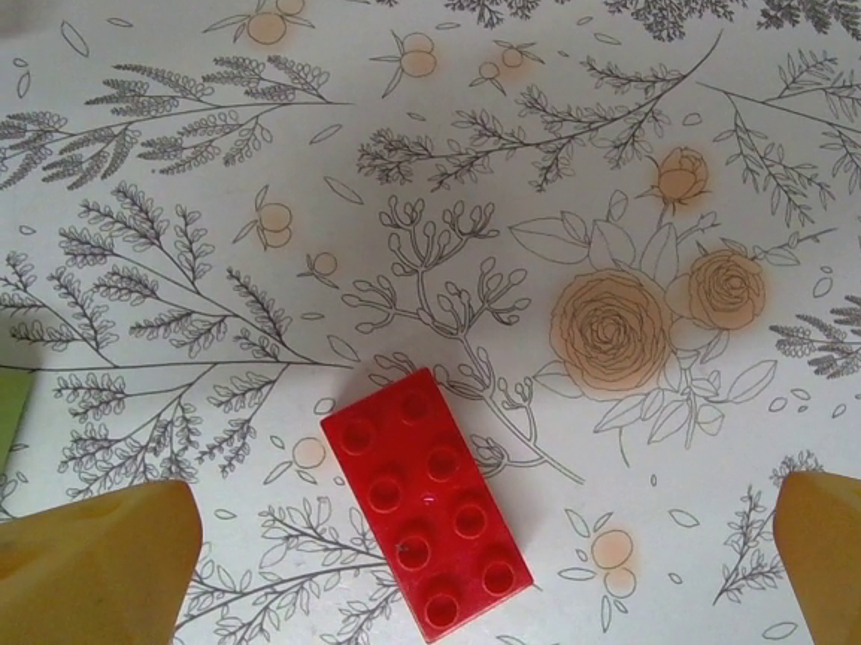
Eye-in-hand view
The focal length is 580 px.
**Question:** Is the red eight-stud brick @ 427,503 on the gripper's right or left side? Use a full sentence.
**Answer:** In the photo, the red eight-stud brick @ 427,503 is found to the left of the gripper.

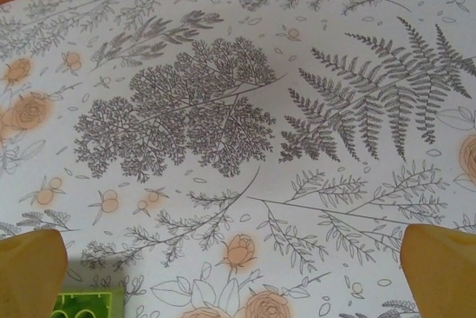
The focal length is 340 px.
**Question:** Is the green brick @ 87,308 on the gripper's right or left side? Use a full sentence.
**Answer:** In the photo, the green brick @ 87,308 is found to the left of the gripper.

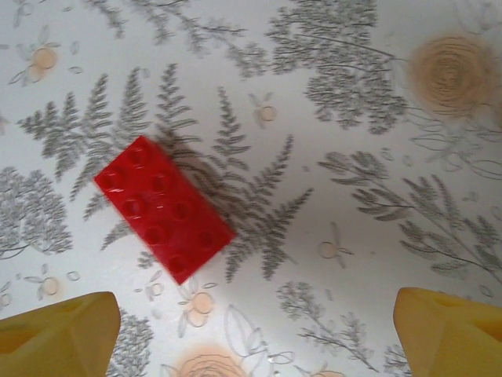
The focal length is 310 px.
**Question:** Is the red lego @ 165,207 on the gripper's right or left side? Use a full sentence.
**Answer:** In the photo, the red lego @ 165,207 is found to the left of the gripper.

